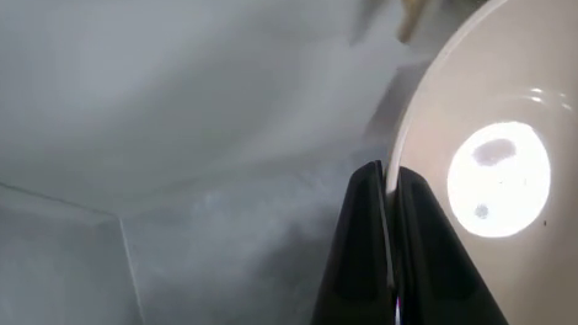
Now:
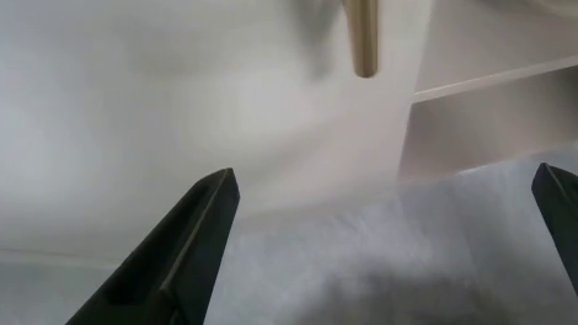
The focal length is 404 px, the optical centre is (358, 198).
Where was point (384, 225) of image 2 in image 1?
[336, 180]
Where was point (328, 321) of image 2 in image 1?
[292, 265]
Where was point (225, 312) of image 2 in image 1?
[196, 262]
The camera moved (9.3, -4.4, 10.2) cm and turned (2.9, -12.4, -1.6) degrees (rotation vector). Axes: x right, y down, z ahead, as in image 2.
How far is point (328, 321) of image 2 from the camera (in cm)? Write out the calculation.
Match in image 1: (292, 265)
Lens distortion: small
Corrected for the turn = (292, 265) rotated by (-2.9, 12.4, 1.6) degrees = (378, 285)
Shift in x = 378 − 328 = 50 px
Pixels from centre = 378 − 358 = 20 px
Depth = (focal length × move right − pixels from centre × move ahead) / shift = (404 × 9.3 − 20 × 10.2) / 50 = (3757.2 − 204) / 50 = 3553.2 / 50 = 71.1 cm
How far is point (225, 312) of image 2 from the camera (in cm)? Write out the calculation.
Match in image 1: (196, 262)
Lens distortion: small
Corrected for the turn = (196, 262) rotated by (-2.9, 12.4, 1.6) degrees = (288, 276)
Shift in x = 288 − 225 = 63 px
Pixels from centre = 288 − 358 = -70 px
Depth = (focal length × move right − pixels from centre × move ahead) / shift = (404 × 9.3 − (-70) × 10.2) / 63 = (3757.2 − (-714)) / 63 = 4471.2 / 63 = 71.0 cm
